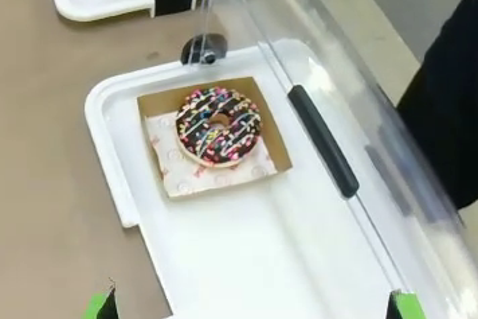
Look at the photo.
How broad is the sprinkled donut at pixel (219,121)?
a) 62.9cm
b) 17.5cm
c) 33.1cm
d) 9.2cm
d) 9.2cm
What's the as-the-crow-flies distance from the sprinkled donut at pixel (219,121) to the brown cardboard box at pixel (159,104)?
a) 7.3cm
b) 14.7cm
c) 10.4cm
a) 7.3cm
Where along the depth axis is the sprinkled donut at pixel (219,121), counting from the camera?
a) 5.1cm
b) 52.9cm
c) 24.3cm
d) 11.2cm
b) 52.9cm
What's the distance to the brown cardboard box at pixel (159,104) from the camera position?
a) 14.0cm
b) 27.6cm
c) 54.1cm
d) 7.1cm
c) 54.1cm
